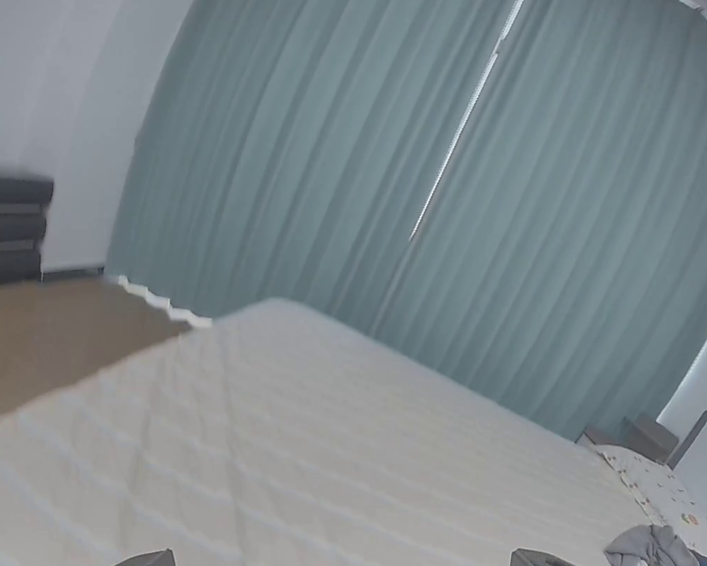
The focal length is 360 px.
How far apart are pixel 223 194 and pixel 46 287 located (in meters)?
1.058

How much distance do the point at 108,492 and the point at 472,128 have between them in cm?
186.0

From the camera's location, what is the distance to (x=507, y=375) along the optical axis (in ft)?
5.627

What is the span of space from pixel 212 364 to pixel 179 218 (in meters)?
1.487

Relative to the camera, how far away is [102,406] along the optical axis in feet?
1.438

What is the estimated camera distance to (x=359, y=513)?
471 millimetres

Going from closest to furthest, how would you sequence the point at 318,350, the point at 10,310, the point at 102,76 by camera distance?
the point at 318,350
the point at 10,310
the point at 102,76

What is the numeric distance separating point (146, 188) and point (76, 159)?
422mm

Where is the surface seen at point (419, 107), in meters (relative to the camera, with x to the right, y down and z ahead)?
(0.306, -0.840, 1.707)

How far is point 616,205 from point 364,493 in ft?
5.893

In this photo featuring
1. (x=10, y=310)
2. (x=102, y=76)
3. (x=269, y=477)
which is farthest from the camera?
(x=102, y=76)

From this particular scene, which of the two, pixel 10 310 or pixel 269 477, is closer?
pixel 269 477

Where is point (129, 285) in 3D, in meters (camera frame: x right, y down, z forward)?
(-1.353, -0.039, 2.028)

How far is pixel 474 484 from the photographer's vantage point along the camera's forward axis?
0.694 meters

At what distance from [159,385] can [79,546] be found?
1.099ft

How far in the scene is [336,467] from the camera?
1.828 ft

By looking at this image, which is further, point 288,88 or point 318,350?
point 288,88

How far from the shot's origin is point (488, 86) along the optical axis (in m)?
1.646

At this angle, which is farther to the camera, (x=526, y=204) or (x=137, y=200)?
(x=137, y=200)

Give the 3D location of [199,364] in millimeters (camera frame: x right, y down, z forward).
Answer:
(-310, 154, 685)

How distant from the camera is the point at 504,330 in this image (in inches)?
67.28

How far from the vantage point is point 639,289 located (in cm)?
158.0

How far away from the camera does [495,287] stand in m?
1.705
